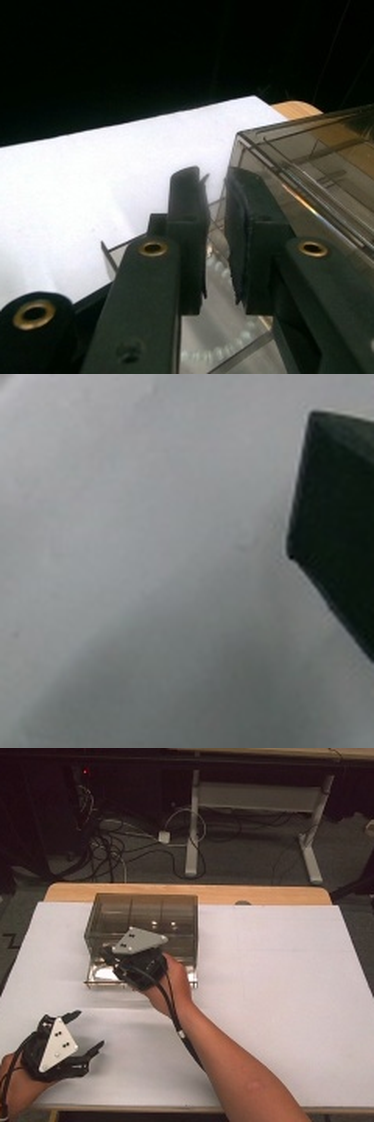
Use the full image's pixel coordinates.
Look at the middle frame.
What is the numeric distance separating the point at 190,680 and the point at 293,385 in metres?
0.067

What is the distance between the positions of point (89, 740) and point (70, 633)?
2.0 cm

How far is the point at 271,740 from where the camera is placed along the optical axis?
117mm

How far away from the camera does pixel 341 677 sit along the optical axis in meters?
0.120

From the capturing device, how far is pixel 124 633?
0.128m

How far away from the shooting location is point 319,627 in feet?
0.409

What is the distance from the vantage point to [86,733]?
120 millimetres

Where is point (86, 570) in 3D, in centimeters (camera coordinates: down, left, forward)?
(0.2, 2.0, 13.5)

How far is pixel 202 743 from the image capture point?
0.386 ft

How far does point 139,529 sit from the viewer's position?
13.8cm

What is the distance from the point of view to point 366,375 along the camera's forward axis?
0.483ft

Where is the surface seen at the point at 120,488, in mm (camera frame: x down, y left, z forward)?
(-15, 14, 143)

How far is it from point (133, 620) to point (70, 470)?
39mm

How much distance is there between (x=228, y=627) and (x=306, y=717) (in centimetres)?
2.0

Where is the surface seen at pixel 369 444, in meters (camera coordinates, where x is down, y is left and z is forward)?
(-0.016, -0.023, 0.097)

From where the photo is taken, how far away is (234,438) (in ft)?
0.475

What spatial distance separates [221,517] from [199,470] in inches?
0.49
